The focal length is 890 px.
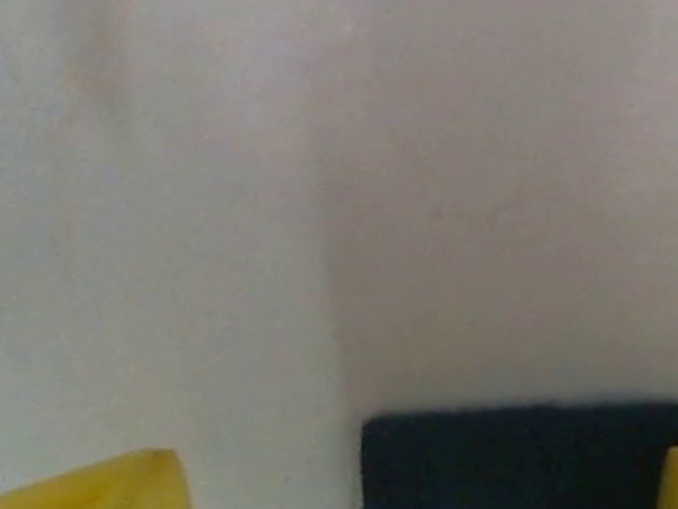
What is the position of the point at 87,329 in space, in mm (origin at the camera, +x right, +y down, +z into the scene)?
(-28, 8, 102)

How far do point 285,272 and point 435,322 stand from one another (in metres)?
0.017

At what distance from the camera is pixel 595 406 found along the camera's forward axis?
0.095 m

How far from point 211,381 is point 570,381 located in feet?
0.128

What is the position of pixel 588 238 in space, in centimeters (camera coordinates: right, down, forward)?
(2.5, -0.2, 8.9)

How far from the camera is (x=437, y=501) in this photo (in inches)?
4.00

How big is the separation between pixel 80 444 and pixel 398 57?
57mm

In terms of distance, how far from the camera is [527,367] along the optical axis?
0.310ft

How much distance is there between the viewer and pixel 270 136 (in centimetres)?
9.1

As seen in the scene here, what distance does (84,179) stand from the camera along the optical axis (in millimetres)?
96

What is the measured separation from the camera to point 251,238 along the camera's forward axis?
95mm

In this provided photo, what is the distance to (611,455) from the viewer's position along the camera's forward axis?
3.81 inches

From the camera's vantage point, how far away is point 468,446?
0.324 ft

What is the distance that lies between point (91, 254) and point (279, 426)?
2.8cm

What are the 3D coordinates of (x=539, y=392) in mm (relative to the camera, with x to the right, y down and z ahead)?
(21, 15, 95)

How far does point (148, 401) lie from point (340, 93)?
0.041m

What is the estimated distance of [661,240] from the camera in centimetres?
8.8
